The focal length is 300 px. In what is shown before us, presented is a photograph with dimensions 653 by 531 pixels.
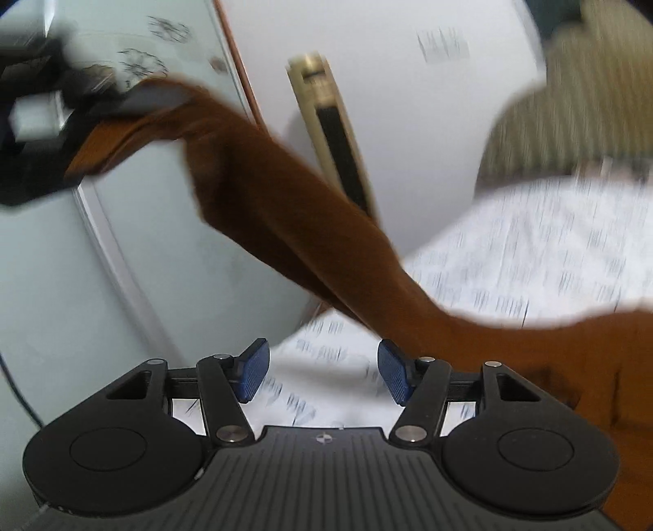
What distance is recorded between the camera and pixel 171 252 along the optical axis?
57.0cm

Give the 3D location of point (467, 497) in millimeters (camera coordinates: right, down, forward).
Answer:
(24, 39, 37)

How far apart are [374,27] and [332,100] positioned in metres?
0.410

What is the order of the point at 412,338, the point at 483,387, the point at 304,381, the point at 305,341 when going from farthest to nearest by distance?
the point at 305,341 → the point at 304,381 → the point at 412,338 → the point at 483,387

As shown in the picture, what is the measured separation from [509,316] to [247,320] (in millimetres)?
645

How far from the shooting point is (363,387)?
0.916 ft

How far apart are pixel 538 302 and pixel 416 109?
0.885 meters

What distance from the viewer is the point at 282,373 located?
321 mm

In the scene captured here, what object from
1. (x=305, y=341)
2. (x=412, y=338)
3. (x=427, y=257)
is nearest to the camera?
(x=412, y=338)

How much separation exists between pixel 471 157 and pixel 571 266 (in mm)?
781

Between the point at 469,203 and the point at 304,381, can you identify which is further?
the point at 469,203

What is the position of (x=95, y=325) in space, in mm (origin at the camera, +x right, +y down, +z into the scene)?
(-413, 91, 409)

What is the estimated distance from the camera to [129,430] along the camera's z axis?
0.048 meters

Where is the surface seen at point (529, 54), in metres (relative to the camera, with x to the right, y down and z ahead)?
(0.738, -0.808, 0.694)

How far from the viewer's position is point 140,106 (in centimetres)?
9.0

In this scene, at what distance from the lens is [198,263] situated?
0.640 m

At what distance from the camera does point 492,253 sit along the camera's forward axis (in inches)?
16.42

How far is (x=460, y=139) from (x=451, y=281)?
77.9 centimetres

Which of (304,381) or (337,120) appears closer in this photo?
(304,381)

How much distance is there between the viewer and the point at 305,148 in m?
1.068

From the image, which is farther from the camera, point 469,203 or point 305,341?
point 469,203

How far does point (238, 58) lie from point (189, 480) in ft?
4.252

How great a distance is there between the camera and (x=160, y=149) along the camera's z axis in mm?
570
